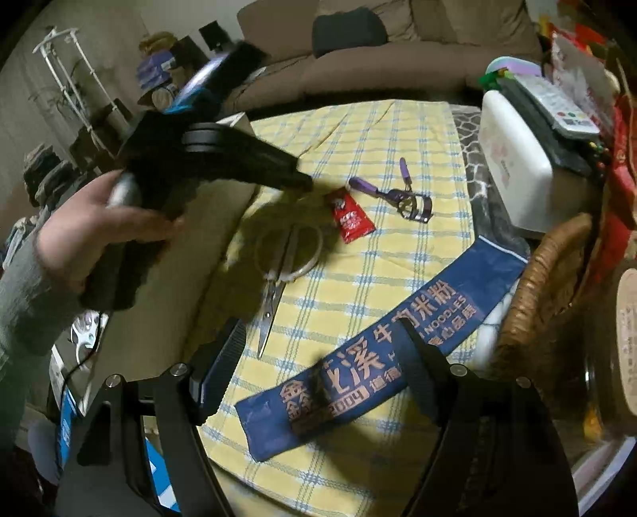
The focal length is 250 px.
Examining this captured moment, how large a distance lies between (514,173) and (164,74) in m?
2.166

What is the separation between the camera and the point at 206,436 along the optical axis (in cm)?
16.5

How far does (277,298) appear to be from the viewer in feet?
0.757

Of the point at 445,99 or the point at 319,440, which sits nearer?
the point at 319,440

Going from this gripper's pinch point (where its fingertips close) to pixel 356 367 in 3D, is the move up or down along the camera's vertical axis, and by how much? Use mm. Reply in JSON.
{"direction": "down", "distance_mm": 42}

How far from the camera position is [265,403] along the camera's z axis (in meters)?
0.169

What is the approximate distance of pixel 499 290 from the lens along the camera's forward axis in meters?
0.154

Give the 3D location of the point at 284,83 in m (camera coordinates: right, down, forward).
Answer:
(-0.135, -0.720, 0.828)

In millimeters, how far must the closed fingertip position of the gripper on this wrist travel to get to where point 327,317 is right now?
78

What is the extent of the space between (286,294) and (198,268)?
105 mm

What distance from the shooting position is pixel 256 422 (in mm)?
160

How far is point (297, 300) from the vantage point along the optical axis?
223mm

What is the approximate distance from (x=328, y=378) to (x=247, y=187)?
26.4 centimetres

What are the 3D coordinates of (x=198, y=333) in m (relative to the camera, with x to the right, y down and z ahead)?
(-0.125, 0.081, 0.230)

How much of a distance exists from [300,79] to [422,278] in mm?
968

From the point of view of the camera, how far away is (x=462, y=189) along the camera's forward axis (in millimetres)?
235

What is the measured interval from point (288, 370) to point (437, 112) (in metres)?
0.441

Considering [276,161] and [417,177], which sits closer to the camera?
[276,161]

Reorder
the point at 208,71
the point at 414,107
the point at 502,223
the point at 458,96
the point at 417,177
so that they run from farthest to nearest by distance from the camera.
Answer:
the point at 458,96 → the point at 414,107 → the point at 417,177 → the point at 502,223 → the point at 208,71

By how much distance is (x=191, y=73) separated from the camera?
4.425 ft

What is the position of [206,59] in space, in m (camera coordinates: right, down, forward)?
(-0.883, -1.581, 1.333)

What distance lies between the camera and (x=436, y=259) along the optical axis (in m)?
0.201

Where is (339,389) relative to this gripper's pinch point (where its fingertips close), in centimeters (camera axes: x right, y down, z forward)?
(1.5, 5.6, 2.5)

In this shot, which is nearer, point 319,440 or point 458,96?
point 319,440

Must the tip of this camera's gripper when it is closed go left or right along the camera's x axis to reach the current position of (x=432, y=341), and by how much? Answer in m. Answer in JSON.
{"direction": "right", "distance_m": 0.083}

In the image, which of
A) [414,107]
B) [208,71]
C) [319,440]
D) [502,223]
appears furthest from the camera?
[414,107]

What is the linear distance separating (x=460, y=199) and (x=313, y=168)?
0.196 m
